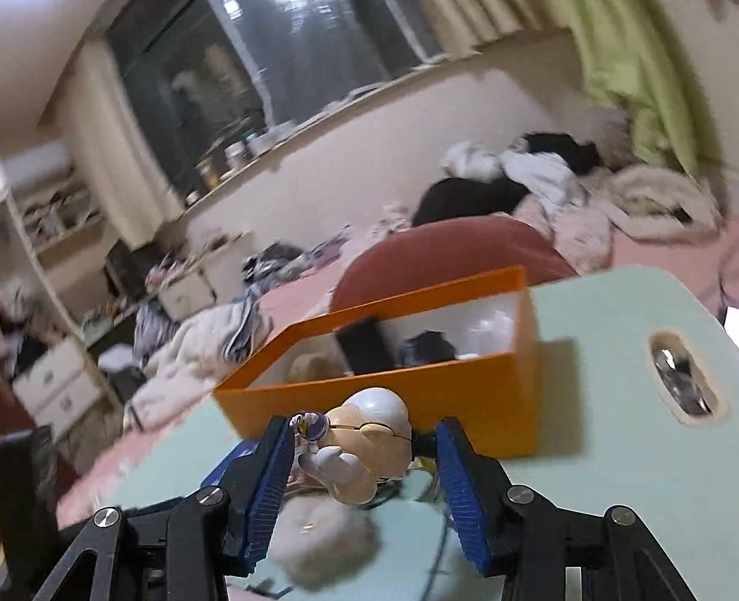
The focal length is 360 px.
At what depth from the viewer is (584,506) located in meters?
0.127

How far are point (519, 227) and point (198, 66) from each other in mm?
1995

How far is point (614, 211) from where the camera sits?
0.726m

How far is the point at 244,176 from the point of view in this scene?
1.662 meters

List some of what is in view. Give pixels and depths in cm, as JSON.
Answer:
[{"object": "small figurine", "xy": [364, 446], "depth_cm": 11.1}]

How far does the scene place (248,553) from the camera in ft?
0.187

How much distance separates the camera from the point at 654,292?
0.252 metres

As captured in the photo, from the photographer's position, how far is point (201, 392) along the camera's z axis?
939 mm

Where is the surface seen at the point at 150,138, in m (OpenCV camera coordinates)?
(-1.301, -1.013, 1.735)

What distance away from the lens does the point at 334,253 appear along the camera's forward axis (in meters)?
1.570

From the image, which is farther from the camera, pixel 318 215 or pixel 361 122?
pixel 318 215

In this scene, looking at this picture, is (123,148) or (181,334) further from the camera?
(123,148)

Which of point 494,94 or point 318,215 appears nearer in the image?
point 494,94

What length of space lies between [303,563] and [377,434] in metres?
0.117

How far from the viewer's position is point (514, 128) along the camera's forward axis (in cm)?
120.8

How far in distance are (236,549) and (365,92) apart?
1572 millimetres

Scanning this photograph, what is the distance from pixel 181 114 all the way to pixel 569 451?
2272 mm

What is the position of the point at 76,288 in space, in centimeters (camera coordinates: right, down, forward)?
(-189.7, -13.2, 178.2)
